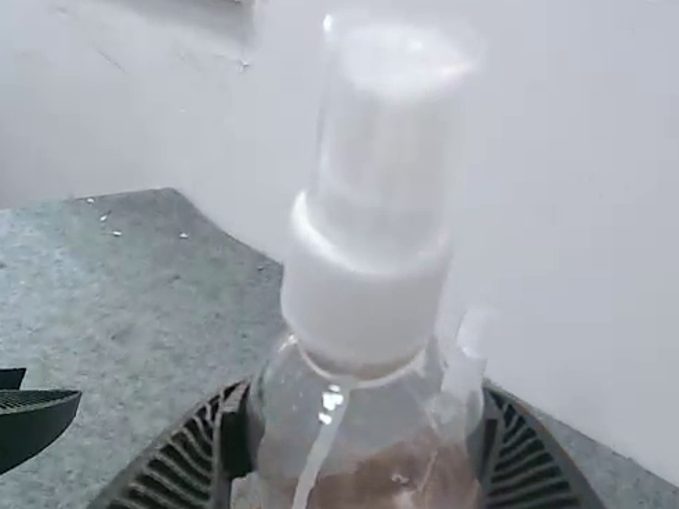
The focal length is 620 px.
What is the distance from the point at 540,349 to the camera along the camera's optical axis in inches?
19.50

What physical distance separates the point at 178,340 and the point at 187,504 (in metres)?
0.42

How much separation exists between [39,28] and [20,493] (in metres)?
0.72

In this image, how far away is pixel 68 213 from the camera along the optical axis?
2.221 ft

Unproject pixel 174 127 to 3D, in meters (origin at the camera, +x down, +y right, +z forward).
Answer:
(-0.147, -0.190, 0.732)

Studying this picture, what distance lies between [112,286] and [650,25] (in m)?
0.47

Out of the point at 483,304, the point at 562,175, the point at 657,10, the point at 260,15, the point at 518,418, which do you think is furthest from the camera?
the point at 260,15

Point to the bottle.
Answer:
[370, 491]

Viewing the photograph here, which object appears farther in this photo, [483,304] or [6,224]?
[6,224]

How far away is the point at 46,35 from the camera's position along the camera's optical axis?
0.86 metres

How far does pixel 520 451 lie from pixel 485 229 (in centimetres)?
41.8

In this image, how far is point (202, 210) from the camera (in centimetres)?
73.3

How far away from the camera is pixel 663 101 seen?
0.41 m

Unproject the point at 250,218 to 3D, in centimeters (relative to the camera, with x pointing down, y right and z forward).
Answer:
(-3.9, -9.7, 68.2)

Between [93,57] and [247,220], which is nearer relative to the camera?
[247,220]

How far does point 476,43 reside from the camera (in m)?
0.48

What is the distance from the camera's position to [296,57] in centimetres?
59.8

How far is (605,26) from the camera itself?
42.0 cm
